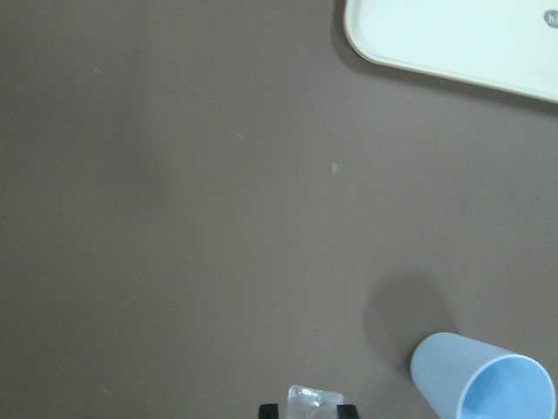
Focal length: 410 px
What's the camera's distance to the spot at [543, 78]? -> about 364mm
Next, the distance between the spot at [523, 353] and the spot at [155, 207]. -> about 351mm
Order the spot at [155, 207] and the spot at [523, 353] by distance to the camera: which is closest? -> the spot at [155, 207]
